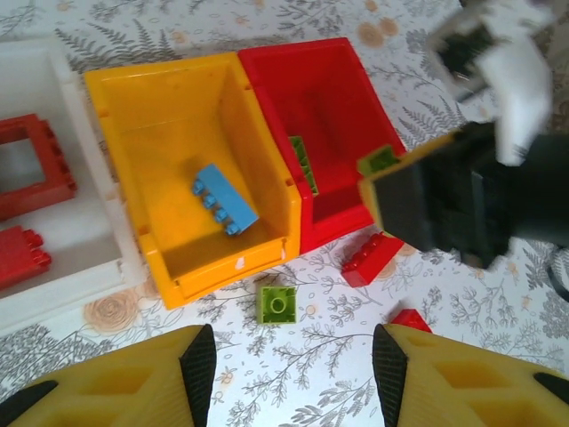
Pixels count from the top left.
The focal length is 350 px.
- Can you measure the green brick located at x=276, y=300 to the blue brick located at x=222, y=196 in cm? Reply in plain English.
- distance from the green brick located at x=276, y=300 to the blue brick located at x=222, y=196 is roughly 10.2 cm
- Tell me how wide the green brick located at x=276, y=300 is. (in cm) Reply in plain English.
- Edge to edge, the green brick located at x=276, y=300 spans 3.5 cm.
- how long is the yellow-orange bin actually, not in the image
(in cm) Reply in plain English.
- Measured end to end, the yellow-orange bin is approximately 18.1 cm.
- Check whether the width of the yellow-orange bin is under 25 cm. True or false?
- True.
- How far away does the green brick located at x=276, y=300 sit from the point where this was shot in cm? Reply in plain English.
- The camera sees the green brick located at x=276, y=300 at a depth of 30.5 cm.
